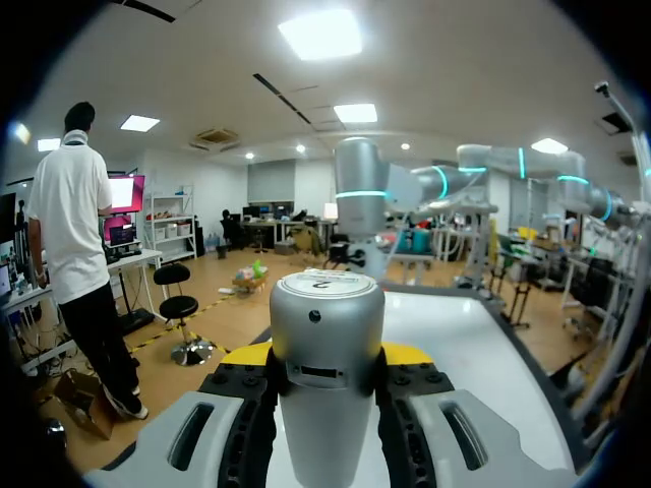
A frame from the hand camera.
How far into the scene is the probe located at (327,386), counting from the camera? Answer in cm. about 7.4 centimetres
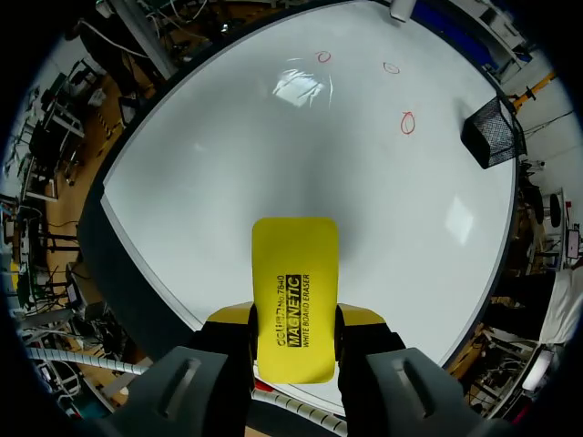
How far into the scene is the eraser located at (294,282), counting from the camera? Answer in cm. about 9.2 centimetres
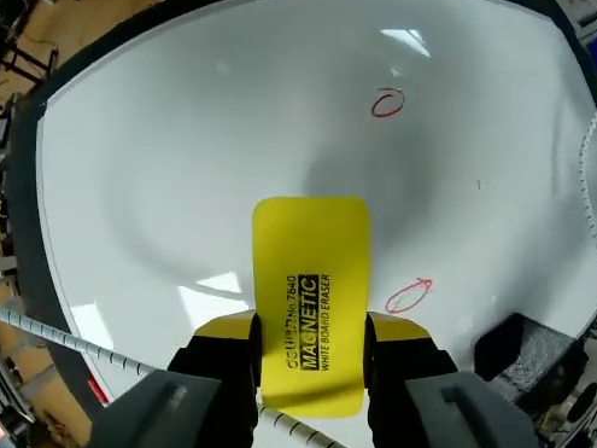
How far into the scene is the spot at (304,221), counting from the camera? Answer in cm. about 9.5 centimetres
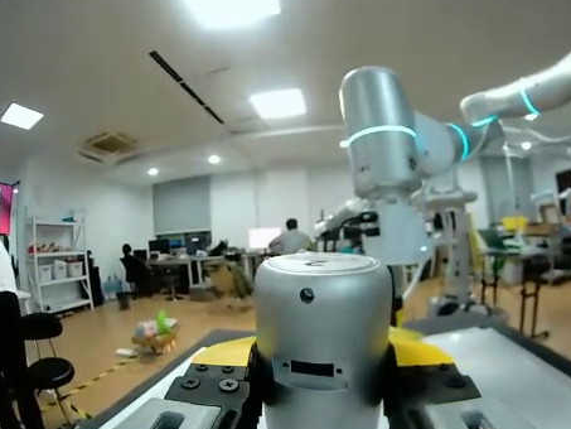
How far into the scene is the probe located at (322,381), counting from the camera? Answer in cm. about 7.1 centimetres
